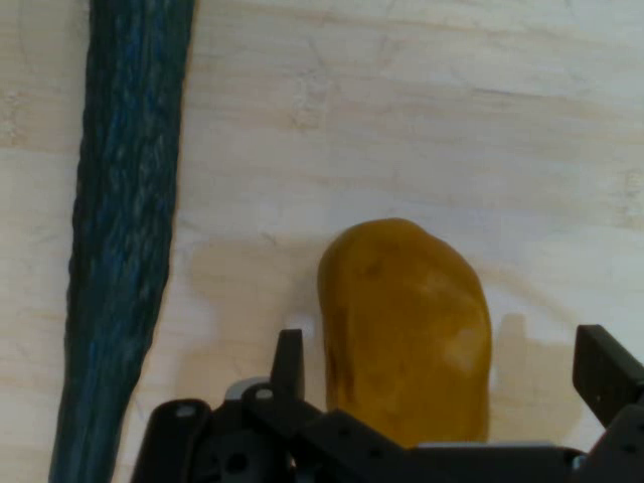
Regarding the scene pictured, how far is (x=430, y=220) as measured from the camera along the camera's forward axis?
0.248 meters

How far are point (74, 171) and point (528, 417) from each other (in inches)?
8.27

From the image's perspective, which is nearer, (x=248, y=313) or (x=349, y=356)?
(x=349, y=356)

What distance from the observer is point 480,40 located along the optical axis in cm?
24.8

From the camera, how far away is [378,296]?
20.3 cm

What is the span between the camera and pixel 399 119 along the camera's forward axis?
24.9cm

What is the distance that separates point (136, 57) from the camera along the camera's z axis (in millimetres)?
217

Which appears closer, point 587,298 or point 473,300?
point 473,300

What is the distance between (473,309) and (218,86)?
13.6 cm

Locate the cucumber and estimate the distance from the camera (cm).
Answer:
[121,231], 21.9 cm

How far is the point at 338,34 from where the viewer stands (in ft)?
0.821

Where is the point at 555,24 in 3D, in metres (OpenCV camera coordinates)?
(0.094, -0.087, 0.247)

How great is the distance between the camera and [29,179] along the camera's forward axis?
0.255 metres

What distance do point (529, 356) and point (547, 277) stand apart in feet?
0.108

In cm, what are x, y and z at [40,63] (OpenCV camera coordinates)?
(-11.7, -7.3, 25.5)

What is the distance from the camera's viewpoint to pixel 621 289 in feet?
0.804

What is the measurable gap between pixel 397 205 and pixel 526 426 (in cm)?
10.2
